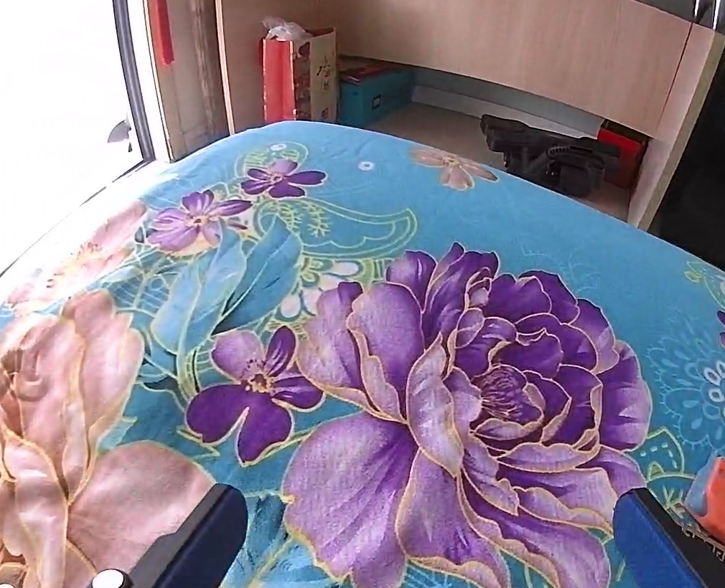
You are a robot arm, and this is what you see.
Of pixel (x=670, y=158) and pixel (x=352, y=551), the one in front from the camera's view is pixel (x=352, y=551).
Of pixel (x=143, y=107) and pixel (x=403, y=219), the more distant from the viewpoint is pixel (x=143, y=107).
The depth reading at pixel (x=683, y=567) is 0.057 m.
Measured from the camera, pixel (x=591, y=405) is 0.200 m away.
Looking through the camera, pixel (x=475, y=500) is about 0.168 m away.
